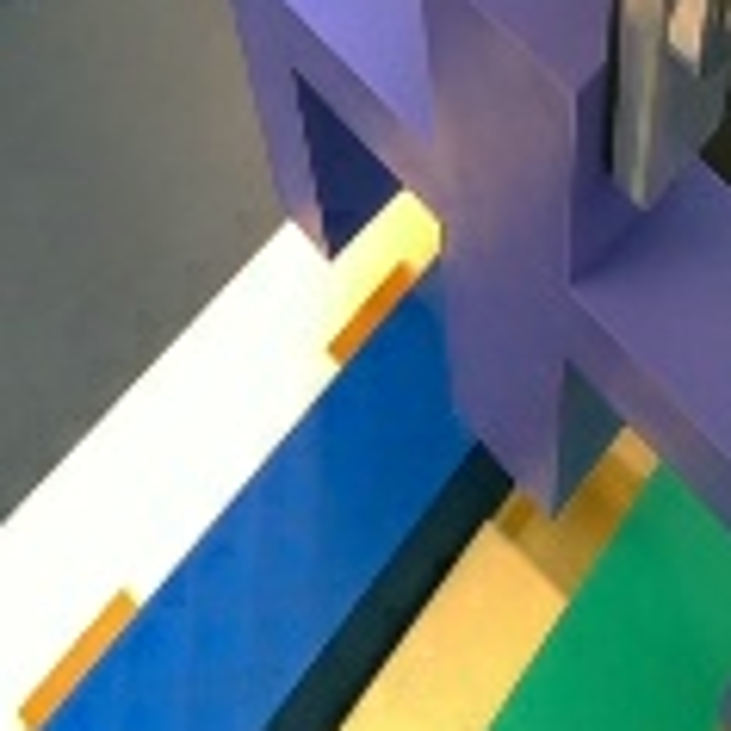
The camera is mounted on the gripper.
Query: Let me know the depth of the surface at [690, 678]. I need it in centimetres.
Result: 20.0 cm
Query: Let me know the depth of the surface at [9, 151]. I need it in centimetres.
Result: 41.7 cm
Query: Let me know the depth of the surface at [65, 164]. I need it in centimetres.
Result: 41.0 cm
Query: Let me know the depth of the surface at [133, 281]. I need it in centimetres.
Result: 37.9 cm
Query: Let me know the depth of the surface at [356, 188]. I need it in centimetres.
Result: 24.8 cm
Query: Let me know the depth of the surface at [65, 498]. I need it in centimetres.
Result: 27.6 cm
